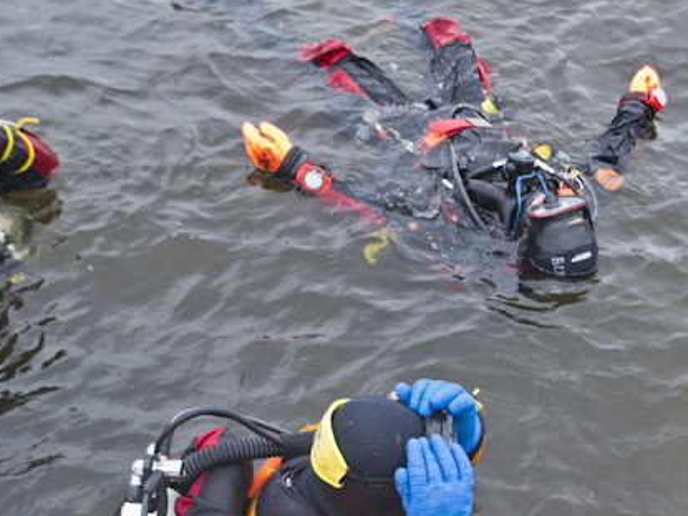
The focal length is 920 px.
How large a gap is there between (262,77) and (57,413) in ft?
11.8

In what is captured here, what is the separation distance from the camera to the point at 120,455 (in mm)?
4661

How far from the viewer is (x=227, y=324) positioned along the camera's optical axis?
213 inches

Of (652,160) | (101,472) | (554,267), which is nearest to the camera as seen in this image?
(101,472)

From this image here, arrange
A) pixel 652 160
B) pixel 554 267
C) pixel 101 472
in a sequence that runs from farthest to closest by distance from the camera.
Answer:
pixel 652 160 > pixel 554 267 > pixel 101 472

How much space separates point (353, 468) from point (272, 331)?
95.8 inches

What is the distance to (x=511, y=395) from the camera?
5.08 meters

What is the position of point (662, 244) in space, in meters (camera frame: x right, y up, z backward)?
(2.06, 0.08, -6.09)

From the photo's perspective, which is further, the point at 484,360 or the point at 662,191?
the point at 662,191

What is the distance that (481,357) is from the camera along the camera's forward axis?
5292 millimetres

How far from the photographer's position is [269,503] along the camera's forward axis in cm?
330

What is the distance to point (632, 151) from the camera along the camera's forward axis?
266 inches

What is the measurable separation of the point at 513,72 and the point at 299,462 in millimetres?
5024

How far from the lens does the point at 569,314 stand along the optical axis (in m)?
5.60

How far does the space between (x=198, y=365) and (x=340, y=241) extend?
1405mm

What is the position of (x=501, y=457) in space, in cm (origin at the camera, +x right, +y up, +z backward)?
(81, -102, -474)

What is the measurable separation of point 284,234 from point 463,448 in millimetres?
2934

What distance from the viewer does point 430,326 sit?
18.0 feet

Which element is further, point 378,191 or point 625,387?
point 378,191

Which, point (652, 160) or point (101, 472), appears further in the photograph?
point (652, 160)

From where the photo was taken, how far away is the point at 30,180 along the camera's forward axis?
6.08 m

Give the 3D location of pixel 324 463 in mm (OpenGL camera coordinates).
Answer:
(-67, -686, -3057)

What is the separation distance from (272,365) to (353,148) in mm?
2335
